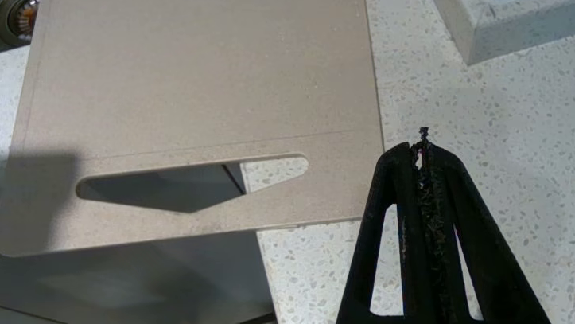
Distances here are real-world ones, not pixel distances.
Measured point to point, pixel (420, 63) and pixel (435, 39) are 1.0 in apart.
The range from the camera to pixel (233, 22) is 16.2 in.
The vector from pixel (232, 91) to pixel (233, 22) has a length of 2.5 in.
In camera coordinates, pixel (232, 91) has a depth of 15.1 in.
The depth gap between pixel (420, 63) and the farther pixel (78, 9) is 2.7 in.
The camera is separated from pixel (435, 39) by 14.9 in.
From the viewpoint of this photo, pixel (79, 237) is 13.8 in away.
